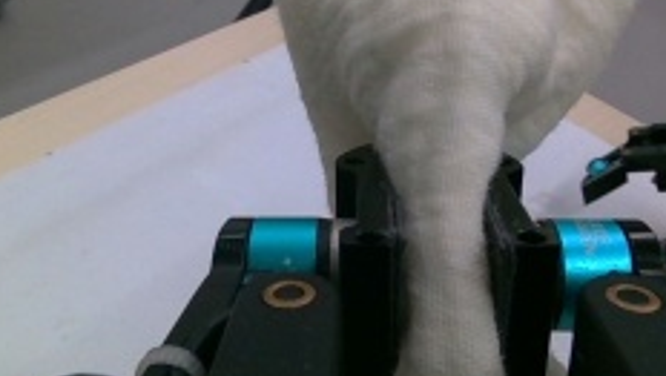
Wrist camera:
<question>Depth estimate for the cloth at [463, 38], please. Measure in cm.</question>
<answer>10.0 centimeters</answer>
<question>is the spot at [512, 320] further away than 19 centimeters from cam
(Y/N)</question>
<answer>N</answer>
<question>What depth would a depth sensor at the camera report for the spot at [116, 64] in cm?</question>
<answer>157.8 centimeters</answer>
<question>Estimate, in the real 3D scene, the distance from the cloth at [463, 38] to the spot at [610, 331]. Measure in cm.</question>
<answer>5.4 centimeters</answer>
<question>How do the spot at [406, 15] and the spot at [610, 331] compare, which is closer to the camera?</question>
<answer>the spot at [610, 331]</answer>
